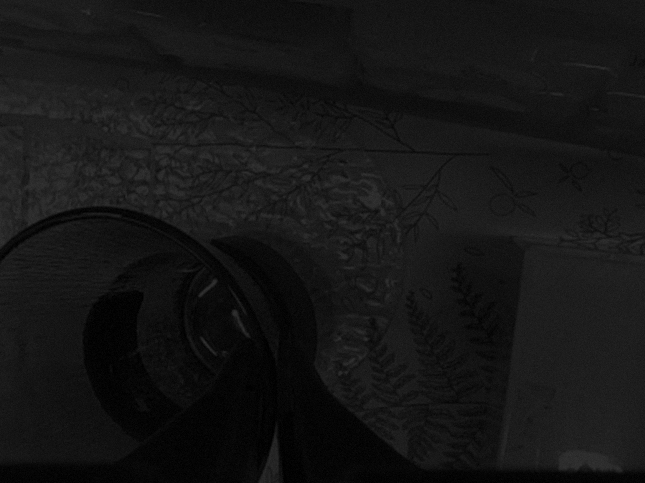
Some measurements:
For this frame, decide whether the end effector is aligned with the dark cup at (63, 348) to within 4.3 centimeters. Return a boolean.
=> false
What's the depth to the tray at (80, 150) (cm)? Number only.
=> 27.1
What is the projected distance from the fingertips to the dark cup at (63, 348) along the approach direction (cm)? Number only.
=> 2.3
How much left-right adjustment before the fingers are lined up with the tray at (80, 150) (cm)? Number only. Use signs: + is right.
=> -8.1
